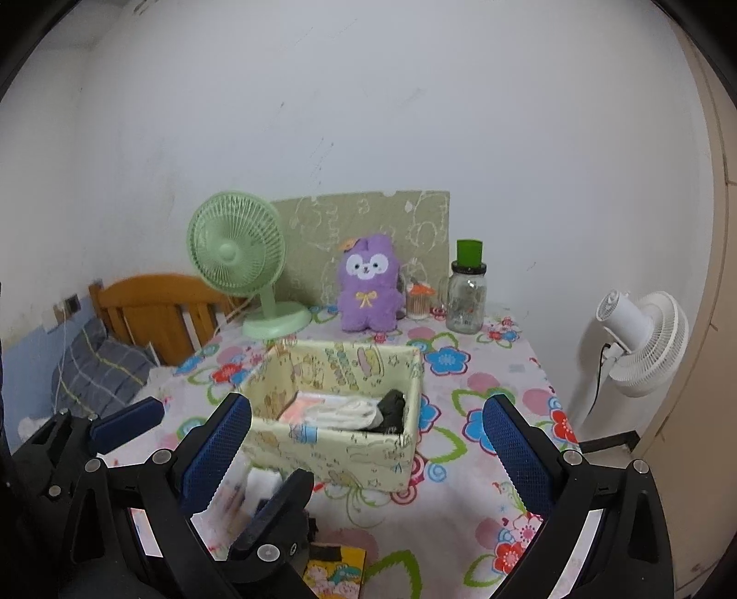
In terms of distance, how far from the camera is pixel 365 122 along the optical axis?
54.3cm

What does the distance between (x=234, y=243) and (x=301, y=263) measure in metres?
0.259

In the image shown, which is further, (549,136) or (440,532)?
(549,136)

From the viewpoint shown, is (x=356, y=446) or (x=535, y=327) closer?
(x=356, y=446)

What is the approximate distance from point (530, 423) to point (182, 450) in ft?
1.306

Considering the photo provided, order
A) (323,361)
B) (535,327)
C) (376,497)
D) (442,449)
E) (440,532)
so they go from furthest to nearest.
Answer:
(535,327) → (323,361) → (442,449) → (376,497) → (440,532)

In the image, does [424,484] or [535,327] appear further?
[535,327]

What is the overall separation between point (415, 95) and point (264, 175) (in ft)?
1.377

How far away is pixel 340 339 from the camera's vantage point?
1.928ft

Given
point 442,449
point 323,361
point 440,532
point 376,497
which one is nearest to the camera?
point 440,532

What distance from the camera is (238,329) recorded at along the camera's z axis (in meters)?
0.658

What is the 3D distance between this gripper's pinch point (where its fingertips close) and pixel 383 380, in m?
0.249

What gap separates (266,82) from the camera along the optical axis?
50.9 cm

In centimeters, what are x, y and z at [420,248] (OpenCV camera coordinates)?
(12.9, -16.1, 65.5)

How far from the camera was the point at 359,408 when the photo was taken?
256mm

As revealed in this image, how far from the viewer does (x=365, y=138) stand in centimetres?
56.1

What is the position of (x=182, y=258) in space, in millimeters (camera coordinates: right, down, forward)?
(-586, -183, 757)

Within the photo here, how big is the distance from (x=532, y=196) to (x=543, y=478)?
68.7 centimetres

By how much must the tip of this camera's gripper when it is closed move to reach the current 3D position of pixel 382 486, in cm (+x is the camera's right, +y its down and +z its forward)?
(1.6, 13.9, 12.6)

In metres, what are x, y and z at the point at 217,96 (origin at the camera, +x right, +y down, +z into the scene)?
(-0.413, -0.612, 0.529)

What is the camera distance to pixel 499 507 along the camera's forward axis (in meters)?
0.225

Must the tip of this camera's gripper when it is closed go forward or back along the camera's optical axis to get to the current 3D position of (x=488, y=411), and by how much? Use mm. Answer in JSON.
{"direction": "back", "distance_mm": 26}

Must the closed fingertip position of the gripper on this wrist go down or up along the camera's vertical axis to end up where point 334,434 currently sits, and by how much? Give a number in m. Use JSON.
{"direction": "down", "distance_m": 0.067}

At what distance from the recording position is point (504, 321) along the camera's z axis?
0.594 meters

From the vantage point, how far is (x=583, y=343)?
0.674 m

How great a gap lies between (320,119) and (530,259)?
613 mm

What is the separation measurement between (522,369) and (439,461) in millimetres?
245
